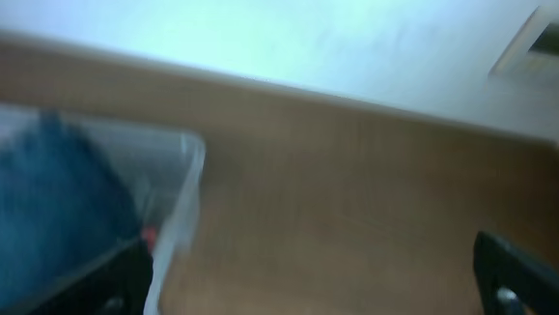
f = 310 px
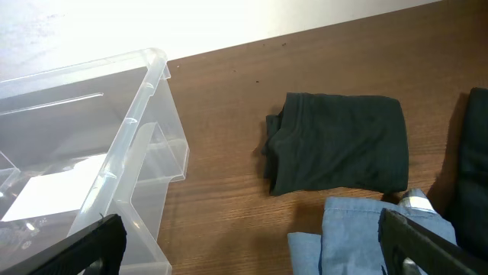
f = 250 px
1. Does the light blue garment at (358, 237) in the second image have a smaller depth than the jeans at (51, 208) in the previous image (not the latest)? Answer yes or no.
yes
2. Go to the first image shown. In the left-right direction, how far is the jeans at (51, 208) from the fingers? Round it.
9 inches left
